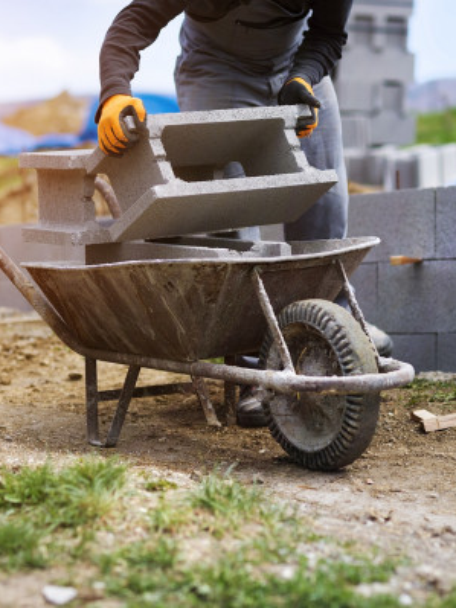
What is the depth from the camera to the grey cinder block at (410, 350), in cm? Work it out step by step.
Edges: (393, 352), (436, 352)
Real size across the view ~ 21.0 cm
Apparent size = 436 - 393 = 43 px
Focal length ~ 990 px
Depth = focal length * real size / apparent size = 990 * 21.0 / 43 = 483.5 cm
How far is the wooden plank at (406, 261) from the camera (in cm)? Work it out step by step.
Edges: (389, 261), (422, 259)
Real size across the view ~ 15.9 cm
Apparent size = sqrt((422 - 389)**2 + (261 - 259)**2) = 33 px
Depth = focal length * real size / apparent size = 990 * 15.9 / 33 = 477.0 cm
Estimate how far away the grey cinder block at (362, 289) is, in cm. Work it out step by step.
Edges: (372, 262), (372, 324)
Real size across the view ~ 31.5 cm
Apparent size = 324 - 262 = 62 px
Depth = focal length * real size / apparent size = 990 * 31.5 / 62 = 503.0 cm
